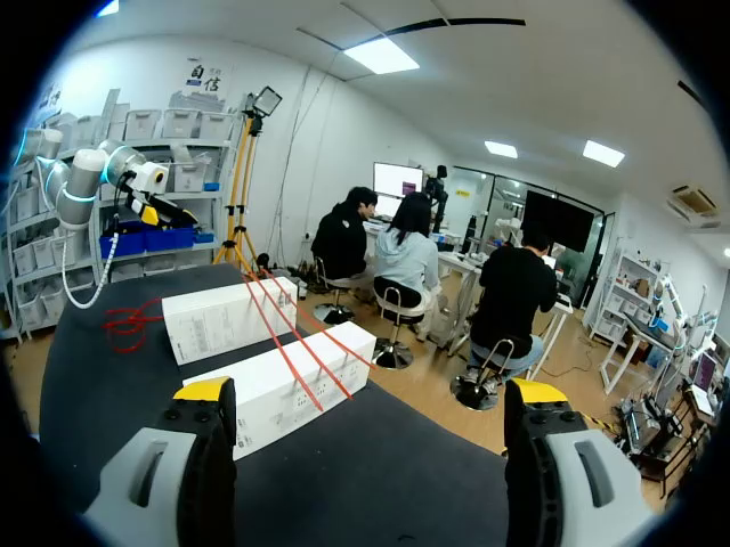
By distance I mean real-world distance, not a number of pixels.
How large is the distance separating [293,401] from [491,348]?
3.922ft

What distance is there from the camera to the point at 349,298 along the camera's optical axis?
100.91 inches

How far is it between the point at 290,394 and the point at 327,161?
10.177ft

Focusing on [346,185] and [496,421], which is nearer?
[496,421]

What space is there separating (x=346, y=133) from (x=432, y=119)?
1.64 metres

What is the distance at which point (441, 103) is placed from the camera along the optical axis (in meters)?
2.61

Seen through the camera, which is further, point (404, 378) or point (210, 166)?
point (210, 166)

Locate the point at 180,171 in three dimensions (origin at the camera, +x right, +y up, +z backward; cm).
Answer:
(-135.6, 76.3, -118.4)

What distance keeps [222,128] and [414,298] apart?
6.263ft

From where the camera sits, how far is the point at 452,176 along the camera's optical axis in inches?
218.17

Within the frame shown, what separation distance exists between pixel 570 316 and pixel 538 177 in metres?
3.16

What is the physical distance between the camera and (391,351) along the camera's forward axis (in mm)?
1710

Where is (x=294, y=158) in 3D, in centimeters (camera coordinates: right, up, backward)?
(-88.7, 139.2, -245.8)

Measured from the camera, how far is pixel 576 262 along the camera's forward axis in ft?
12.79

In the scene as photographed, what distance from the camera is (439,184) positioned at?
3080 millimetres

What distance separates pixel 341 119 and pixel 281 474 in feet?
11.31

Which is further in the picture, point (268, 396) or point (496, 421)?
point (496, 421)

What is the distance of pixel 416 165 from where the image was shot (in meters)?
4.40

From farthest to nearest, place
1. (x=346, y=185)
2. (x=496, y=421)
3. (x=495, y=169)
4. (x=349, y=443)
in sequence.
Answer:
(x=495, y=169)
(x=346, y=185)
(x=496, y=421)
(x=349, y=443)

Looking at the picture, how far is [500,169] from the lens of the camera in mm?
4703

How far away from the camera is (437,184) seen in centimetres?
307.8

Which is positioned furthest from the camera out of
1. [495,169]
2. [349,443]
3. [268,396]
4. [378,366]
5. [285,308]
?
[495,169]

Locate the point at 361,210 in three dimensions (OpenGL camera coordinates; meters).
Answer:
(-0.078, 0.527, -1.808)
